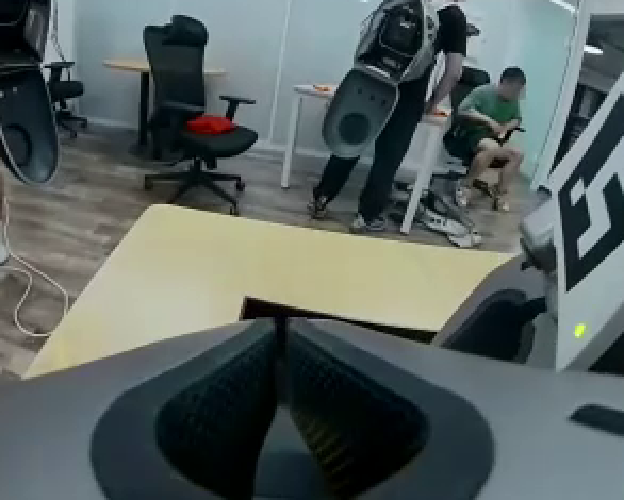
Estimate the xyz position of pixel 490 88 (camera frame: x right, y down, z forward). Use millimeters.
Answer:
(1614, -1333, 2417)

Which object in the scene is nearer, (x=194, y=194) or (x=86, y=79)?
(x=194, y=194)

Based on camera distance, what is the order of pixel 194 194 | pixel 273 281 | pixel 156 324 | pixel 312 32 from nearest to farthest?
pixel 156 324 → pixel 273 281 → pixel 194 194 → pixel 312 32

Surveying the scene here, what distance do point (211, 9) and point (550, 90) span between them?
12.453 ft

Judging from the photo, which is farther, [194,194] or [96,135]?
[96,135]

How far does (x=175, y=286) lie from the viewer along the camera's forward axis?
0.284m

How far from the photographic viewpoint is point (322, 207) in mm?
2111

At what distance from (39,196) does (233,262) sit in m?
1.994

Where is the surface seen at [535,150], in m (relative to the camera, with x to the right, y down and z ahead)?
(2.714, -1.061, 3.373)

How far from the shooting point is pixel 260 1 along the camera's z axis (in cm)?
229.9

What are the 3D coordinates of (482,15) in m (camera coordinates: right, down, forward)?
(1.788, -2.217, 2.486)

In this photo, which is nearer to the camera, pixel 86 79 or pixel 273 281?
pixel 273 281

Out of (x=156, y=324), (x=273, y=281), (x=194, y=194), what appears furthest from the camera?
(x=194, y=194)

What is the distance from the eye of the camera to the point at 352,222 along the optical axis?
6.760ft

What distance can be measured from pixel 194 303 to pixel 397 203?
229.4 cm

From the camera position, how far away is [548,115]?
10.299 ft

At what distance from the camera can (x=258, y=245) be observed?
36.8 centimetres

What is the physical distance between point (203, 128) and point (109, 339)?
5.610ft

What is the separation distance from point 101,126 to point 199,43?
6.230 feet

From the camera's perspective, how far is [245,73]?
2.659m

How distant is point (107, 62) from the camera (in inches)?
72.61

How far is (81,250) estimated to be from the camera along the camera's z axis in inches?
52.37

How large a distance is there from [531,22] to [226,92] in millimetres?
3352
